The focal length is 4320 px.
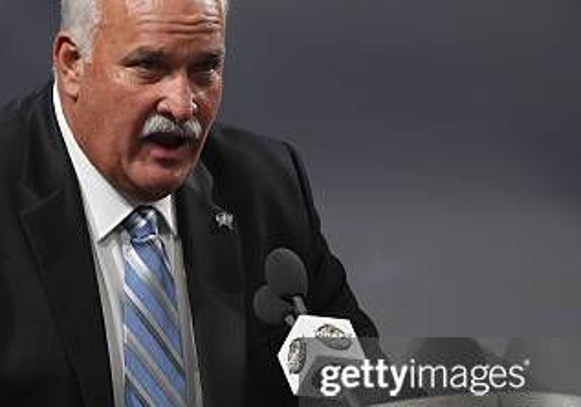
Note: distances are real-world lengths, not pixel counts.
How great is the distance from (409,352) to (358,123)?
3673 millimetres

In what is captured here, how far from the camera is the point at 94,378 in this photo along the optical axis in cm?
554

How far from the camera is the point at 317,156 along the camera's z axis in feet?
28.2

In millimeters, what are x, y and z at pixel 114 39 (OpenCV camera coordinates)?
(-237, -221, 5824)

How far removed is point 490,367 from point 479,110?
12.3ft

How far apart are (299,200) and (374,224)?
82.0 inches

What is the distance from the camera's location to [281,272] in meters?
5.07

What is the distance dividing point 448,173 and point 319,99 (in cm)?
29

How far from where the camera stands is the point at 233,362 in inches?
228

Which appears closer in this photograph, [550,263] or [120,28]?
[120,28]

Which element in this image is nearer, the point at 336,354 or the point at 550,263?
the point at 336,354

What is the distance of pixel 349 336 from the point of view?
5.02 meters

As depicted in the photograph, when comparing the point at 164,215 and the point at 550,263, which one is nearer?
the point at 164,215

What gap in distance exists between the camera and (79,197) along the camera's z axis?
5.89 m

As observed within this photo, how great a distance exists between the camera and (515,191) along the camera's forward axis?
339 inches

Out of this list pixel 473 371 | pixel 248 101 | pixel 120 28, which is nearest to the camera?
pixel 473 371

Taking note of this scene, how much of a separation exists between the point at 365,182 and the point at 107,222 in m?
2.75

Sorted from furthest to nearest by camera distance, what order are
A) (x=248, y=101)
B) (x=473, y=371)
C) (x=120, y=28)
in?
(x=248, y=101) > (x=120, y=28) > (x=473, y=371)

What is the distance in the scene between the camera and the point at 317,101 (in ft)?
28.2

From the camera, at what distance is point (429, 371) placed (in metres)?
4.77

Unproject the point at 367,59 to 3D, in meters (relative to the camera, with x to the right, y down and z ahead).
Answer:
(0.15, -0.29, 8.61)

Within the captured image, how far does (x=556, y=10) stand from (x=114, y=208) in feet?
9.31

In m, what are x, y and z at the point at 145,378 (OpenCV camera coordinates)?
(-0.19, 0.23, 5.60)
